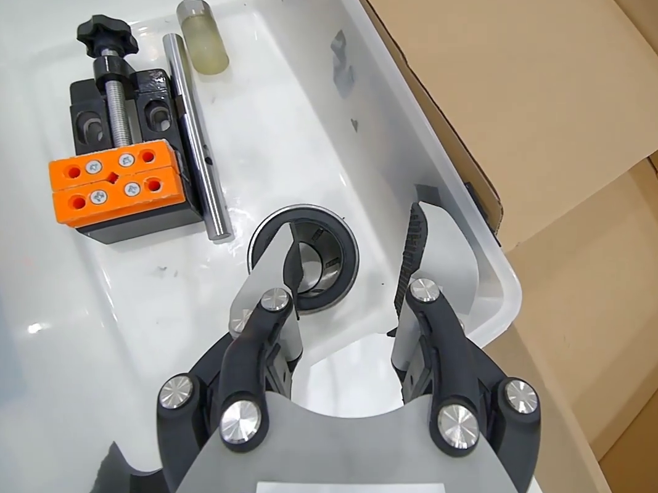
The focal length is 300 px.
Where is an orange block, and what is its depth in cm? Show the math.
Position in the image: (155, 188)
Edges: (114, 181), (122, 215)
Span in pixels = √((122 - 114)² + (215 - 181)²) = 35 px
Actual span ≈ 1.7 cm
Depth = focal length · actual span / span in pixels = 300 · 1.7 / 35 = 14.6 cm
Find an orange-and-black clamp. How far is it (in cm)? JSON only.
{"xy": [122, 188], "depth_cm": 14.5}
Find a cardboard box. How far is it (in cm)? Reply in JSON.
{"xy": [563, 55], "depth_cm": 23.6}
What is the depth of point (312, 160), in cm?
21.9
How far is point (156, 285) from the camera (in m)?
0.180
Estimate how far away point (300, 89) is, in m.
0.229
